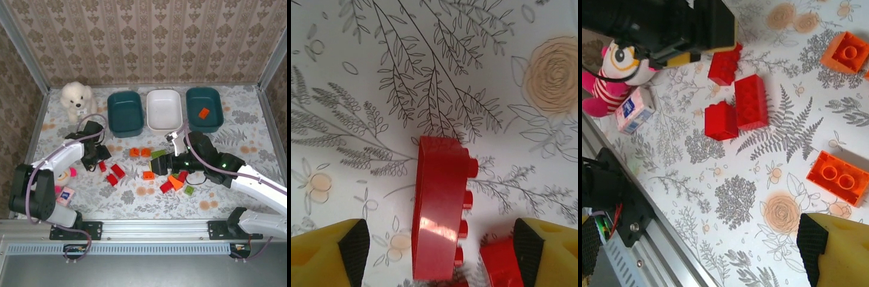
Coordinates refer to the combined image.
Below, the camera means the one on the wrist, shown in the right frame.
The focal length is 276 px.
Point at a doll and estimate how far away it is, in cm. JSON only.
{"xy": [619, 70], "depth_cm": 46.3}
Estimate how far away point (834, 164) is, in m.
0.255
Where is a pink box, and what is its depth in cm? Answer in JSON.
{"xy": [636, 108], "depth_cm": 47.1}
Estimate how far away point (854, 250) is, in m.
0.065
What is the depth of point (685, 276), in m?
0.344
